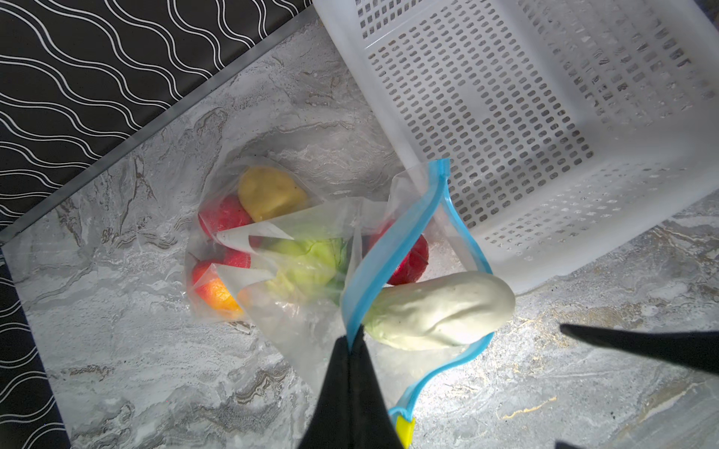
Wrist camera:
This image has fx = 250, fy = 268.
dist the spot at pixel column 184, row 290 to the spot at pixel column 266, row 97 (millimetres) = 280
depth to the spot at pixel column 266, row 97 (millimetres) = 362
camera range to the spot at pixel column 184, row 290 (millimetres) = 351
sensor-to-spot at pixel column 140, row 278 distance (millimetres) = 361
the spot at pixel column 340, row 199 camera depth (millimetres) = 332
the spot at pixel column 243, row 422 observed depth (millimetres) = 326
